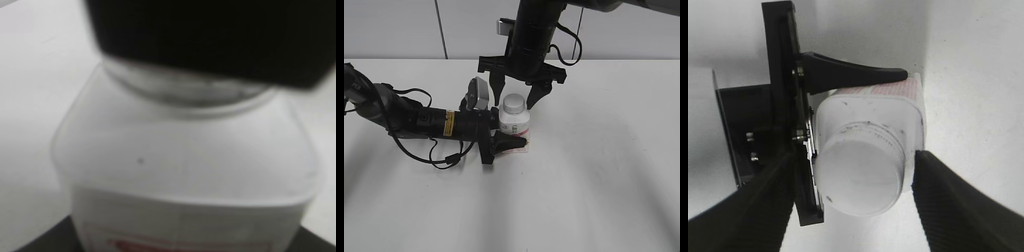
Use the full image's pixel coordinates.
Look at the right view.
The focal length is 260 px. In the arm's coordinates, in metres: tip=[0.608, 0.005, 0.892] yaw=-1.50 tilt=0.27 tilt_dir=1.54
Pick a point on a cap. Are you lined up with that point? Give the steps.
Cap: at (858, 179)
Spot straight below the gripper: (854, 170)
Gap right in the image ≈ 0.004 m
Gap up in the image ≈ 0.005 m, ignoring height (the point only appears below the landing spot because of the viewpoint)
Image right, in the arm's axes = (cos(yaw), sin(yaw)) = (cos(-1.50), sin(-1.50)) = (0.071, -0.997)
Image up, in the arm's axes = (-sin(yaw), cos(yaw)) = (0.997, 0.071)
Move = gap right × image right + gap up × image up = 0.004 × (0.071, -0.997) + 0.005 × (0.997, 0.071) = (0.005, -0.004) m
New position = tip + move = (0.608, 0.005) + (0.005, -0.004) = (0.613, 0.001) m
Distance to move = √(0.005² + (-0.004)²) = 0.006 m
Lined up (within 0.02 m)? 0.006 < 0.02, so yes
